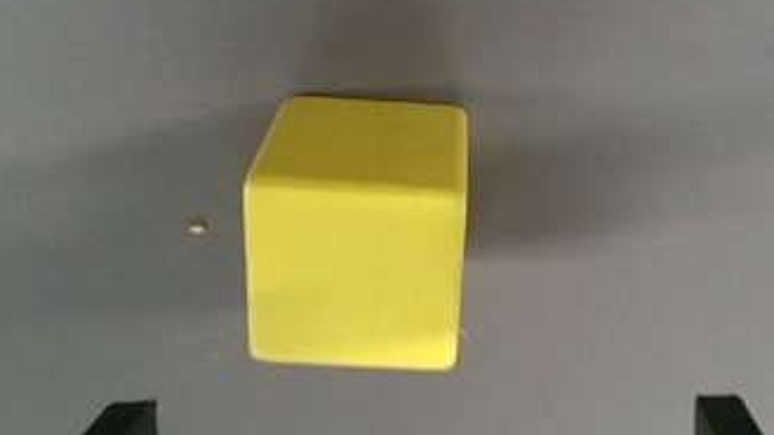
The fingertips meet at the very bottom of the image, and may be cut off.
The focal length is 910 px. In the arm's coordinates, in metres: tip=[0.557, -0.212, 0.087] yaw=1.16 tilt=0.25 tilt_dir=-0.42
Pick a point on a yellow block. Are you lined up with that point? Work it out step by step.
Yellow block: at (354, 196)
Where the gripper would land: (438, 268)
Gap right in the image ≈ -0.018 m
Gap up in the image ≈ 0.018 m
Image right, in the arm's axes = (cos(yaw), sin(yaw)) = (cos(1.16), sin(1.16)) = (0.399, 0.917)
Image up, in the arm's axes = (-sin(yaw), cos(yaw)) = (-0.917, 0.399)
Move = gap right × image right + gap up × image up = -0.018 × (0.399, 0.917) + 0.018 × (-0.917, 0.399) = (-0.024, -0.009) m
Target = tip + move = (0.557, -0.212) + (-0.024, -0.009) = (0.533, -0.221) m
Length of the move = √((-0.024)² + (-0.009)²) = 0.026 m
Lined up (within 0.02 m)? 0.026 ≥ 0.02, so no
